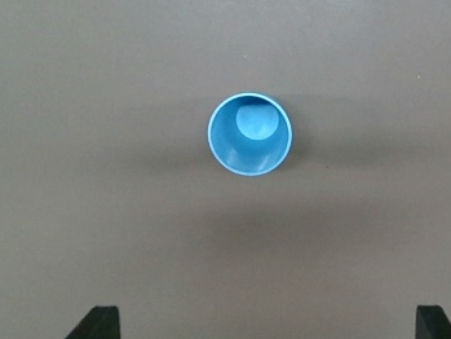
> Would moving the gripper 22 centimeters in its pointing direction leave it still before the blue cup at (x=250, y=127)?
yes
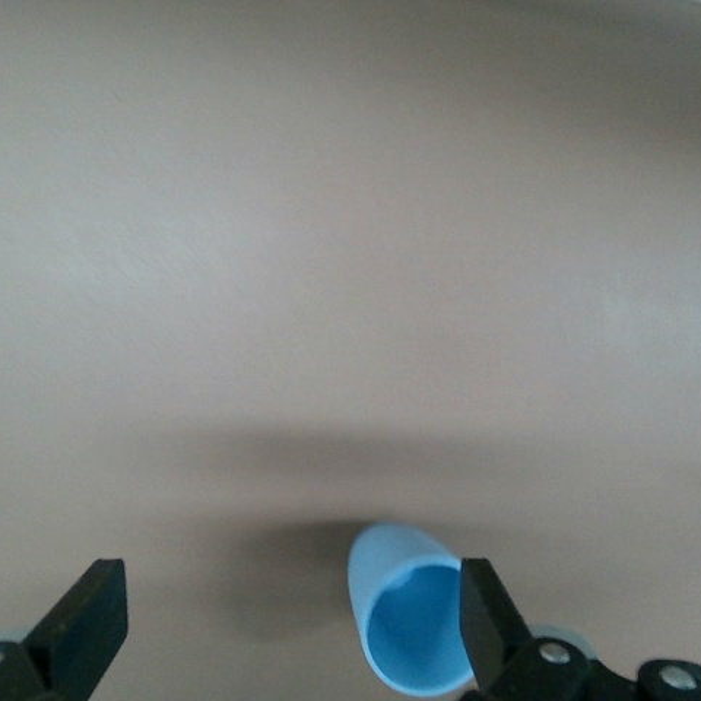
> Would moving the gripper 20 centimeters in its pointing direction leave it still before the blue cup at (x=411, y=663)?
no
